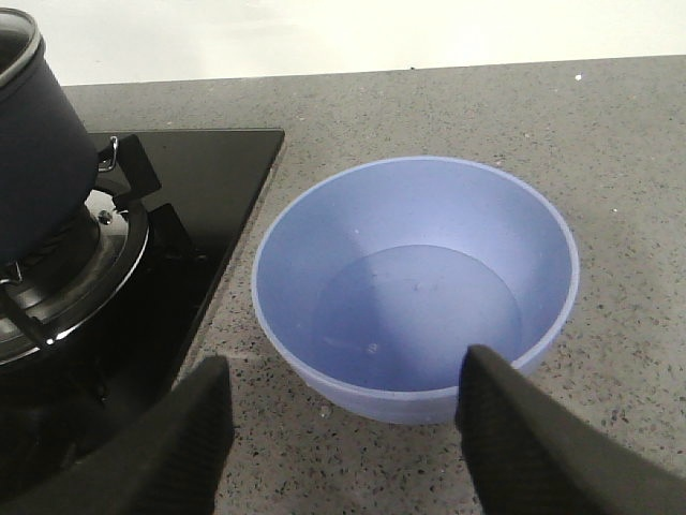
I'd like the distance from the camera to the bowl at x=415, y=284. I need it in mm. About 308 millimeters from the camera.
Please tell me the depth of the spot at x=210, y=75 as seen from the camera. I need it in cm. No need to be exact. Looks like 56 centimeters.
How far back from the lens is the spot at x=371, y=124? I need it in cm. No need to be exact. Roughly 45 centimeters from the viewpoint.
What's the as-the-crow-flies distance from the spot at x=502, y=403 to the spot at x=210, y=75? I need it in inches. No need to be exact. Roughly 21 inches in a straight line.
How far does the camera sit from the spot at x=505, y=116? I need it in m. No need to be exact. I'd say 0.43 meters.
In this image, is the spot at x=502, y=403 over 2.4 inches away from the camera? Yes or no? yes
